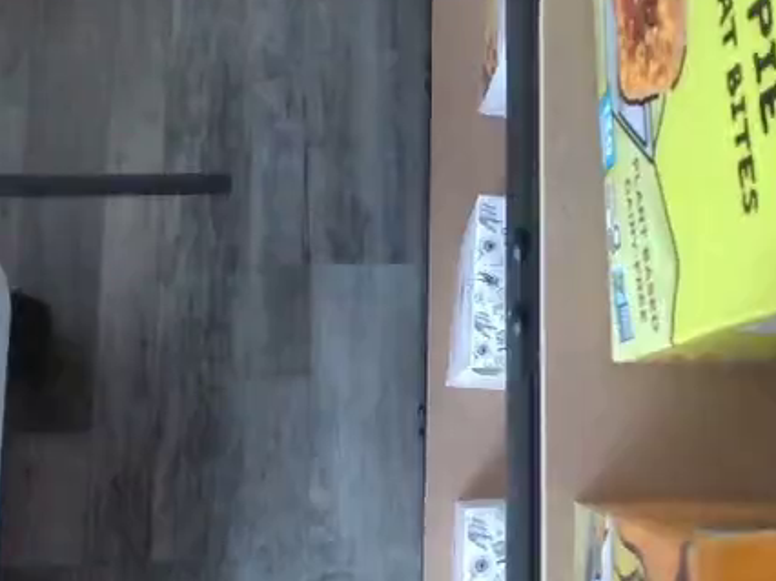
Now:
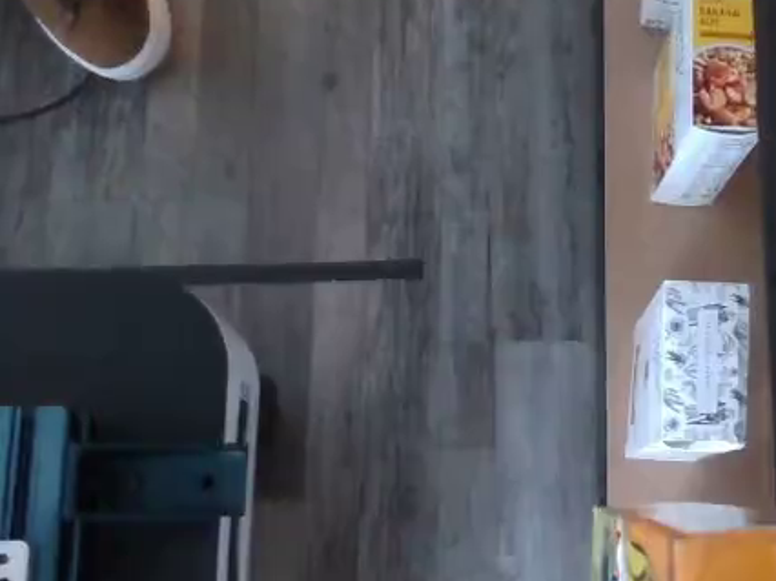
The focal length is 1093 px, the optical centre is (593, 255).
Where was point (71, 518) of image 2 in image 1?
out of view
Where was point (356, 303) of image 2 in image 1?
[152, 219]
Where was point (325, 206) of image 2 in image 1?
[117, 111]
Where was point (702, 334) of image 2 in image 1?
hidden
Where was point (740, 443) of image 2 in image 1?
hidden
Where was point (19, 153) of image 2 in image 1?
out of view
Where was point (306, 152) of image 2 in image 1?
[97, 49]
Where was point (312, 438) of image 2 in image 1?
[101, 366]
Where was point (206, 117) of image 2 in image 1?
out of view
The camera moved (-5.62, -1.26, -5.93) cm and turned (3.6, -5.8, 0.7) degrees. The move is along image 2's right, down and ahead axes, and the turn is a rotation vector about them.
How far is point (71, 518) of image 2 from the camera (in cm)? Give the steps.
In image 1: out of view, so can't triangulate
Estimated depth ≈ 62.3 cm
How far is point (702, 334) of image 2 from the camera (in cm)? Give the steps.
In image 1: hidden, so can't triangulate
Estimated depth ≈ 81.1 cm
